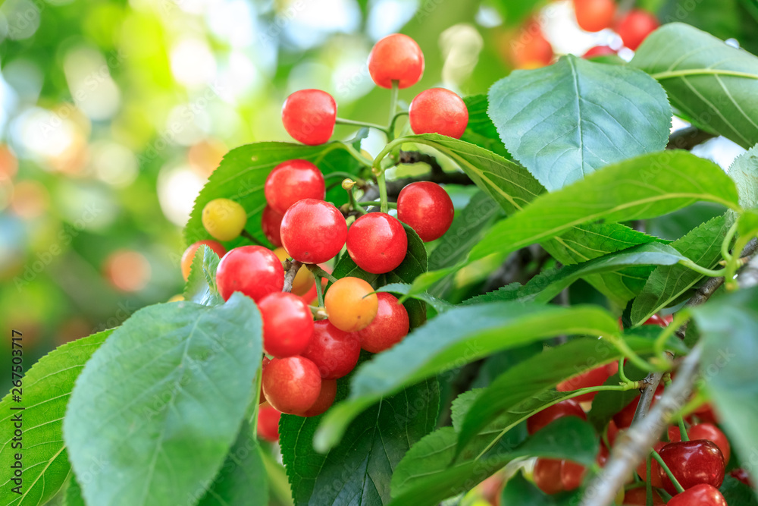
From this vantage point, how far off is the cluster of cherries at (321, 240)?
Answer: 246 millimeters.
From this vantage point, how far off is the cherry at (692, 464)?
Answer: 239 millimeters.
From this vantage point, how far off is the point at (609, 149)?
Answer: 249 millimeters.
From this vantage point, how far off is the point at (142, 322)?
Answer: 221 millimeters.
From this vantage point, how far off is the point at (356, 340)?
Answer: 242 millimeters.
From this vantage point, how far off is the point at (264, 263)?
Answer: 235 millimeters.
